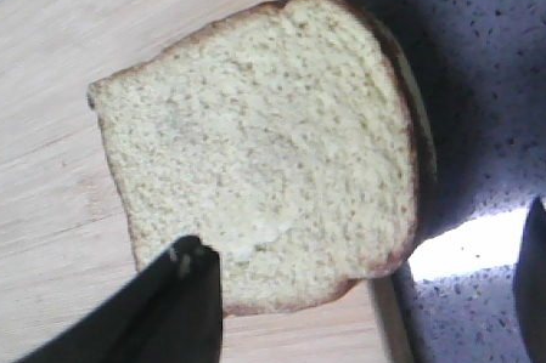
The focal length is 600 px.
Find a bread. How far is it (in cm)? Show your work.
Pixel: (266, 140)
Edge pixels: (224, 19), (319, 303)
Span in pixels = √((319 − 224)² + (303 − 19)²) = 299 px
Real span ≈ 11.0 cm
Distance = focal length × real span / span in pixels = 600 × 11.0 / 299 = 22.1 cm
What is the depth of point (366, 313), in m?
0.22
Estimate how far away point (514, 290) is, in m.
0.12
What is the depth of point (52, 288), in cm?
31.6
